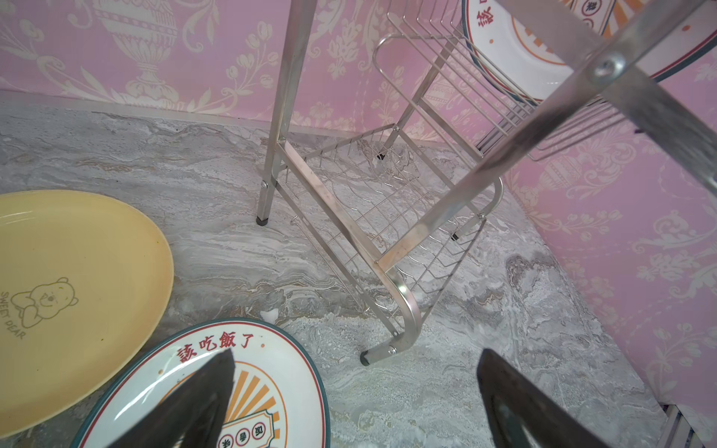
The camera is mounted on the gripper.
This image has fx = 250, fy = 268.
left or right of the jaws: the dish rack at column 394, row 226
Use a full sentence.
The dish rack at column 394, row 226 is positioned to the gripper's right.

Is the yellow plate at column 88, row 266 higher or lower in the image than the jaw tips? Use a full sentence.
The yellow plate at column 88, row 266 is higher in the image.

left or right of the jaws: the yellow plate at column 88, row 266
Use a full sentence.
Horizontally, the yellow plate at column 88, row 266 is offset from the gripper to the left.

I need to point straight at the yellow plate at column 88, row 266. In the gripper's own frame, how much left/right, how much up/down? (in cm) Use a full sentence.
To line the gripper up with the yellow plate at column 88, row 266 in its own frame, it should move 27 cm left and 7 cm down.

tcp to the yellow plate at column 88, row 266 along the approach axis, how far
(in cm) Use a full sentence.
The remaining forward travel before the fingers are even with the yellow plate at column 88, row 266 is 15 cm.

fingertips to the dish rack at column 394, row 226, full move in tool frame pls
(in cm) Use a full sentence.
Measured from the fingertips in the gripper's frame, the dish rack at column 394, row 226 lies 8 cm right, 14 cm down and 36 cm forward.

